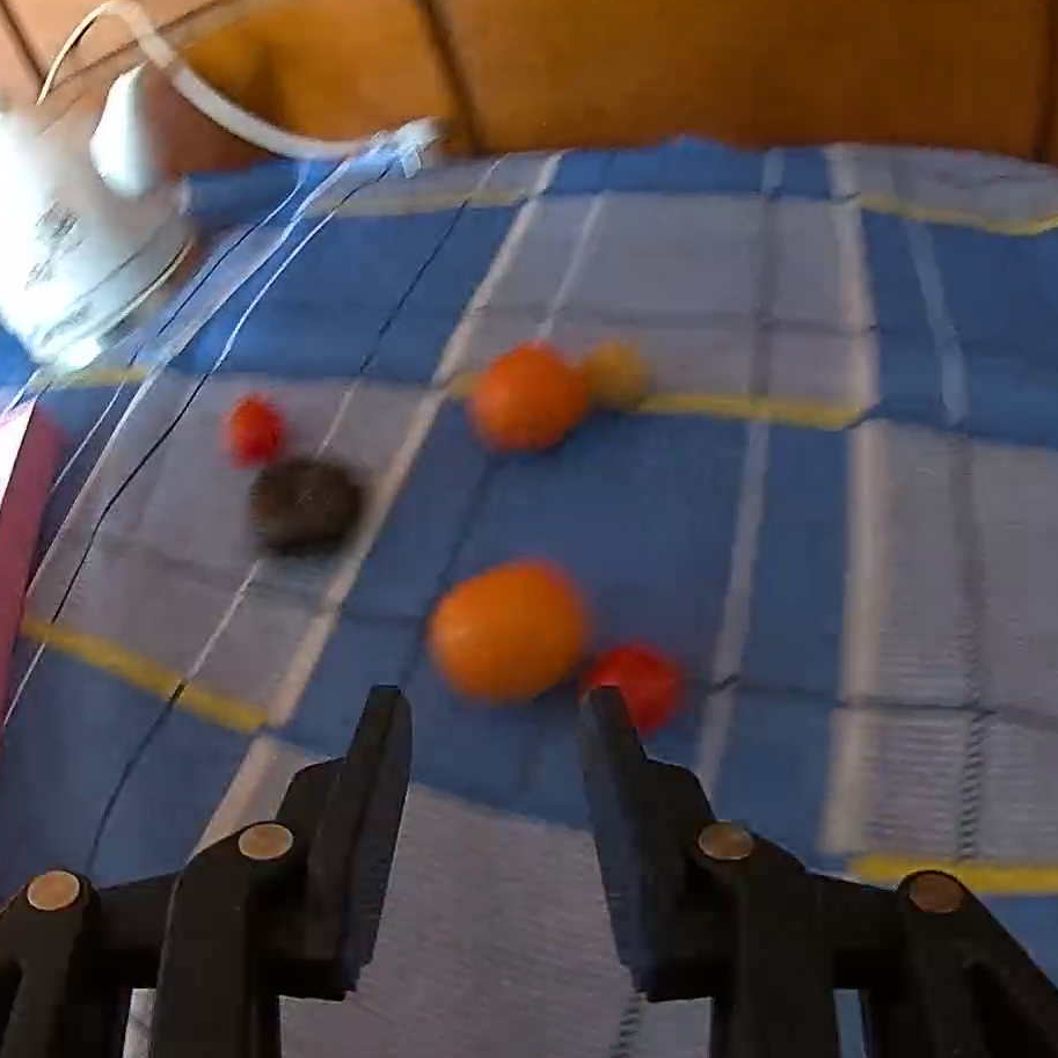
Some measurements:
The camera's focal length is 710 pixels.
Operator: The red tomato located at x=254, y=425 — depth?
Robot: 28.3 centimetres
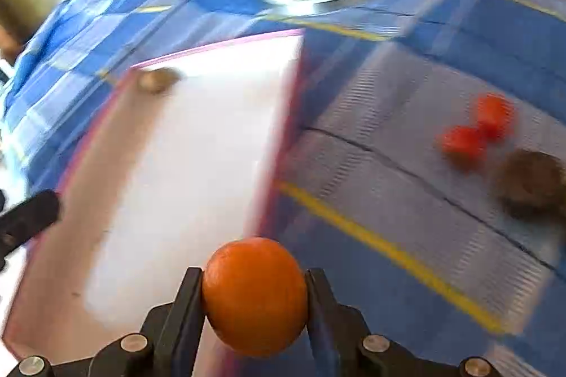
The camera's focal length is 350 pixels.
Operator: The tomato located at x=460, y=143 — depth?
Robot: 17.2 centimetres
